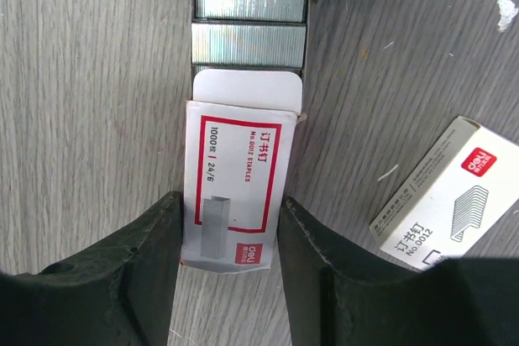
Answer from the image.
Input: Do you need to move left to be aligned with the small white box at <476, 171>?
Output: no
